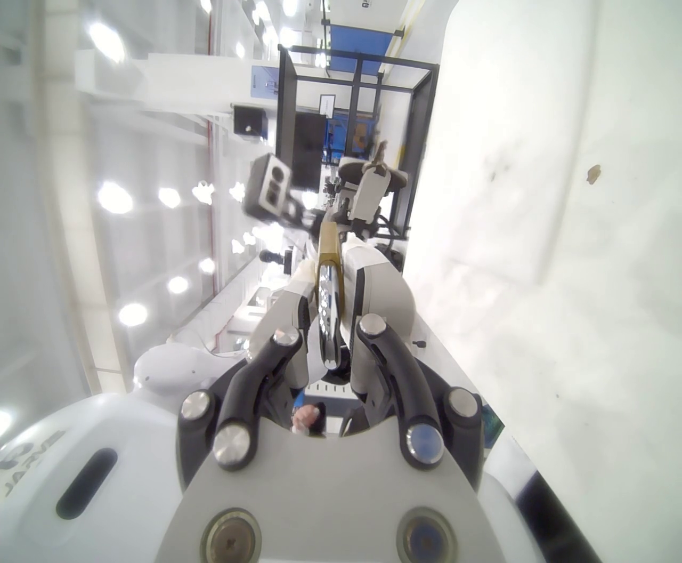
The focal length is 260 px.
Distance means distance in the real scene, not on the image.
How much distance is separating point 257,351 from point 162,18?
18.586ft

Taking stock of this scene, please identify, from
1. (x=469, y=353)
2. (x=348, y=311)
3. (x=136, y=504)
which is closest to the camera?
(x=348, y=311)

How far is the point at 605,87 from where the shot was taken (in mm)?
175

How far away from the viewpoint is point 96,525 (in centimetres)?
18.8

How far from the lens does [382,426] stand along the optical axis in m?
0.07

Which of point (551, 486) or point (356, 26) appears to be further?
point (356, 26)

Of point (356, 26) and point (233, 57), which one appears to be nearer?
point (356, 26)

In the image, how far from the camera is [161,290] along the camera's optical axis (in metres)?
4.50

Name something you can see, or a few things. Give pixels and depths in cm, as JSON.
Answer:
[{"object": "brass padlock", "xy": [326, 251], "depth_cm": 11.6}]

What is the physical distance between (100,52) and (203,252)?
3500 millimetres

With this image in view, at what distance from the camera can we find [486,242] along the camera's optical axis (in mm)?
320

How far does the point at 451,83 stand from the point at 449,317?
0.42 metres

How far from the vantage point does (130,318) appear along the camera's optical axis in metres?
3.99

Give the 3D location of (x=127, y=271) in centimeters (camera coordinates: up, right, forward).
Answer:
(-1.5, -336.3, 388.6)

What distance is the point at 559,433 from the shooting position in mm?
192

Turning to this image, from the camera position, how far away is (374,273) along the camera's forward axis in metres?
0.10

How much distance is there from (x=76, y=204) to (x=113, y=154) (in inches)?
34.56

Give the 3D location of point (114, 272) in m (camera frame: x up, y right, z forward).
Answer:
(-0.031, -3.442, 3.718)
